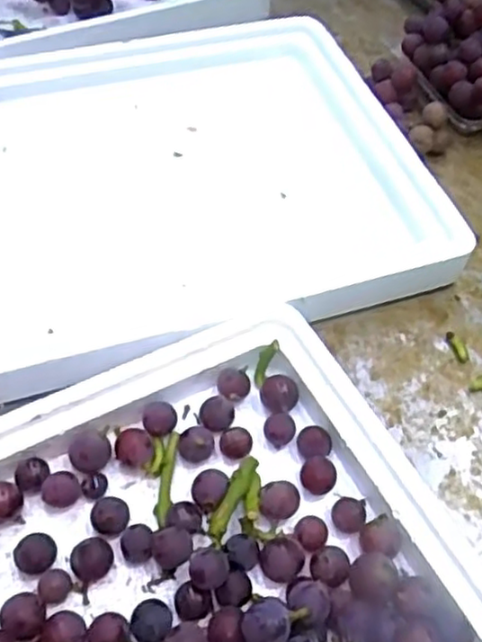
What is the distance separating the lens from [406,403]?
50.0 cm

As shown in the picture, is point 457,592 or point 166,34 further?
point 166,34

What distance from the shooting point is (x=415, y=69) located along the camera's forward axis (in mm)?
681

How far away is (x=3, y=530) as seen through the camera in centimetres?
42.5

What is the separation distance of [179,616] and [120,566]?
0.050 meters

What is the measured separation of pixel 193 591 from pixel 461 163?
477 mm

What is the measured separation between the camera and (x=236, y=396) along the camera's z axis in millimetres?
474

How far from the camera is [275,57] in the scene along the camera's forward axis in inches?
27.92

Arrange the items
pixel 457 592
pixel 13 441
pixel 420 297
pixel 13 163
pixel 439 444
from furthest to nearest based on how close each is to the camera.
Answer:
pixel 13 163
pixel 420 297
pixel 439 444
pixel 13 441
pixel 457 592

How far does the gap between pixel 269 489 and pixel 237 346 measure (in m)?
0.106

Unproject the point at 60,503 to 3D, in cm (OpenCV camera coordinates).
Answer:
(-11.1, 11.3, 42.5)

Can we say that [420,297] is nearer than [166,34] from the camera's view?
Yes

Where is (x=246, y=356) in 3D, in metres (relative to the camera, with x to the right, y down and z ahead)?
(0.004, 0.025, 0.480)

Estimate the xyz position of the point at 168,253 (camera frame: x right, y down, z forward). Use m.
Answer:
(-0.066, -0.063, 0.626)

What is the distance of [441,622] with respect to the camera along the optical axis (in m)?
0.372

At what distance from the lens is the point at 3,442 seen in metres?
0.432

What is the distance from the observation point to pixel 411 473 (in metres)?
0.424

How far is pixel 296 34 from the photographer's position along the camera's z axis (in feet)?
2.354

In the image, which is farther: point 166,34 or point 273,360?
point 166,34

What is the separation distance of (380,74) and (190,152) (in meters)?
0.220

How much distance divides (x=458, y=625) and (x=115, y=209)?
45.8 cm

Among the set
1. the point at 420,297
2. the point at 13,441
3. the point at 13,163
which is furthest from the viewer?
the point at 13,163

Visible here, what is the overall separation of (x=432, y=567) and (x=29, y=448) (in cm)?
25.9
